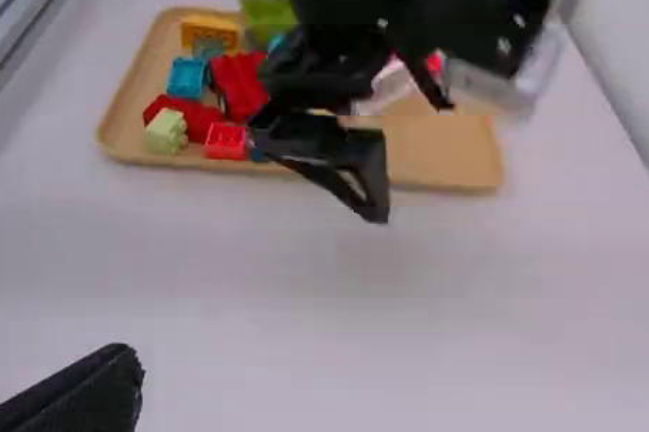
The estimated depth of the tray seen at column 448, row 153 from the camera is 575 mm.
Measured across, the blue block seen at column 187, row 72 comes to 34 mm.
The blue block seen at column 187, row 72 is at a depth of 556 mm.
In this image, the depth of the red block seen at column 226, row 143 is roughly 492 mm.
The straight-line distance between the tray seen at column 448, row 153 and the red block seen at column 226, row 143 is 218 mm.
